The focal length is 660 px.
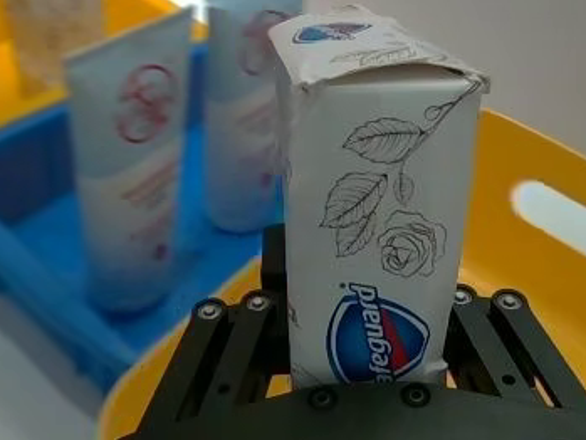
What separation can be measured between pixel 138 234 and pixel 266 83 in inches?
4.38

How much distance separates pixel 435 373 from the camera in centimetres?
13.9

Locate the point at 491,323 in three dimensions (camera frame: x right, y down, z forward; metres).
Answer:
(0.045, 0.023, 0.149)

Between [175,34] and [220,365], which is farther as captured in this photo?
[175,34]

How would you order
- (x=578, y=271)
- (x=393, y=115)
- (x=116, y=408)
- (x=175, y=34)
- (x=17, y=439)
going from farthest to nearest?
(x=578, y=271) → (x=17, y=439) → (x=175, y=34) → (x=116, y=408) → (x=393, y=115)

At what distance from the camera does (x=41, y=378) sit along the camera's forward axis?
1.194 feet

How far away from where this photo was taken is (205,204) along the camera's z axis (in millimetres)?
442

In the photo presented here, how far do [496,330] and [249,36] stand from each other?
24.4 cm

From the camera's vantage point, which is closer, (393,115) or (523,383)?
(393,115)

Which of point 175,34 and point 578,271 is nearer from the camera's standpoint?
point 175,34

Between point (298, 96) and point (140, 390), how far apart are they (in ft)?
0.537

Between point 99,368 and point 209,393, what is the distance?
0.240 m

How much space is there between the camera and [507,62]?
21.41 inches

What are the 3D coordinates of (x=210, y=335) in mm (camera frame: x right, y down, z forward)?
(-18, 25, 148)

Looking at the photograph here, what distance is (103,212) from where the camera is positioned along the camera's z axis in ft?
1.084

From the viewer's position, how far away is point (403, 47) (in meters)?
0.117

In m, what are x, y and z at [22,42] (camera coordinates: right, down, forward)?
(-0.191, -0.126, 0.469)

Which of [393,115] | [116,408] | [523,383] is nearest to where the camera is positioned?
[393,115]

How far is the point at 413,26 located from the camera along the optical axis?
0.580 meters

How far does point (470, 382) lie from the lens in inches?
5.64

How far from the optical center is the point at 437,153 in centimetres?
11.1

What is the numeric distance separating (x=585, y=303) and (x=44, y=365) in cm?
32.8

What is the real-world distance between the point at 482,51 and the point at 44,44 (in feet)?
1.146
